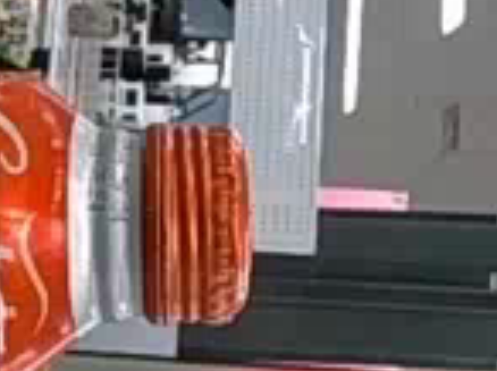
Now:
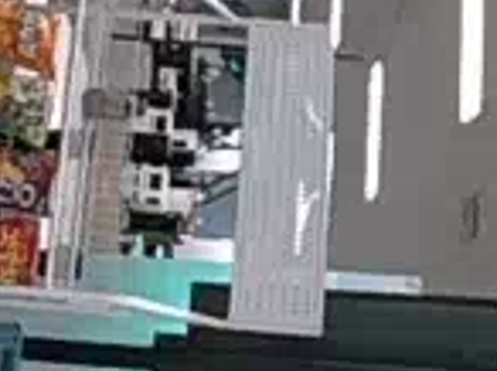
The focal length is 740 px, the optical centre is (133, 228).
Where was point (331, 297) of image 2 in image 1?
[325, 215]
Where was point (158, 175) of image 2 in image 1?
[134, 90]
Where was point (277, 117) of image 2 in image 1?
[269, 32]
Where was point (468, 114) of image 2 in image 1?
[450, 23]
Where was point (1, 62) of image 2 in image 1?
out of view
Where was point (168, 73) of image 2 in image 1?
out of view
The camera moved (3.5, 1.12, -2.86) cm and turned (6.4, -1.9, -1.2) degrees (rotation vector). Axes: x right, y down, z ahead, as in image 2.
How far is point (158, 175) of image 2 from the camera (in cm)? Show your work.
Match in image 1: (134, 90)
Lens distortion: small
With the camera's turn undone = (134, 90) rotated by (-6.4, 1.9, 1.2) degrees = (160, 174)
Parallax in x = 160 − 158 = 2 px, too small to triangulate
Depth ≈ 820.5 cm
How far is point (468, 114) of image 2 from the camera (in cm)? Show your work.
Match in image 1: (450, 23)
Lens distortion: small
With the camera's turn undone = (450, 23) rotated by (-6.4, 1.9, 1.2) degrees = (475, 114)
Parallax in x = 475 − 468 = 7 px, too small to triangulate
Depth ≈ 437.0 cm
